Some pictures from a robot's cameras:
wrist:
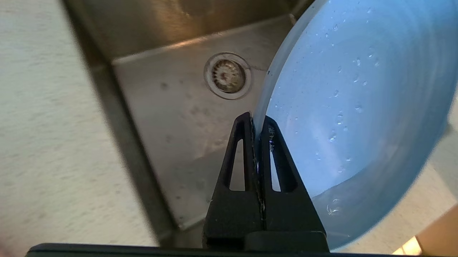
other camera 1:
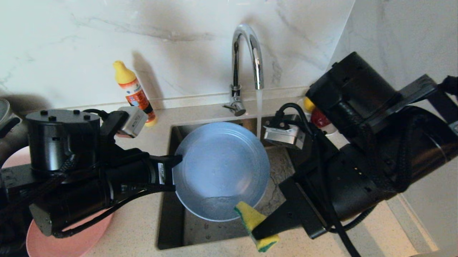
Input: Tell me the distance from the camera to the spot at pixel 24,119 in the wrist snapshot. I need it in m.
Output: 0.244m
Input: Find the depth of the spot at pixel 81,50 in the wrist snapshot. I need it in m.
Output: 0.282m
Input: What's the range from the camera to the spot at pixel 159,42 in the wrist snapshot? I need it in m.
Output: 0.527m
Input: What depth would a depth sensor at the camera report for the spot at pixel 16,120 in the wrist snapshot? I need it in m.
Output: 0.241m
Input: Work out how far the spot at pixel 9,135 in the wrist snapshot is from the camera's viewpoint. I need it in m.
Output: 0.237m
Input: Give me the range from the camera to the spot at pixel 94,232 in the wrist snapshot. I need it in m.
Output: 0.252m
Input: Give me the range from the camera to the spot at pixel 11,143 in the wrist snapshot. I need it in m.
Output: 0.237m
